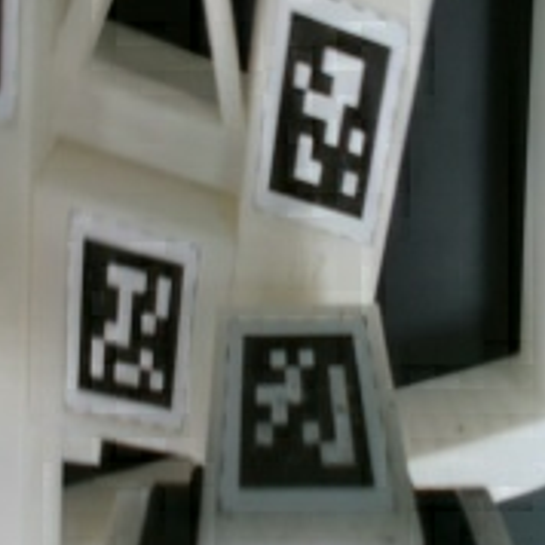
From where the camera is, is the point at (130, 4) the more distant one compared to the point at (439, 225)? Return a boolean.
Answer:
False
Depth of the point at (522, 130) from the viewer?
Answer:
207 mm
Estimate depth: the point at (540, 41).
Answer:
192 mm
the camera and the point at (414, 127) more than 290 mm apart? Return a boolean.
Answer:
False
